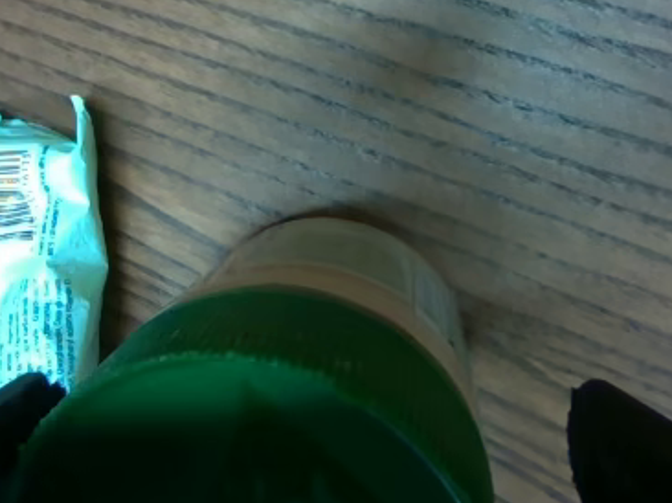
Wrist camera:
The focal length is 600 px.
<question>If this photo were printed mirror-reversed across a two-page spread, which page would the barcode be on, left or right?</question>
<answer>right</answer>
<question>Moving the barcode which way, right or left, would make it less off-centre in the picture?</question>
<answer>right</answer>
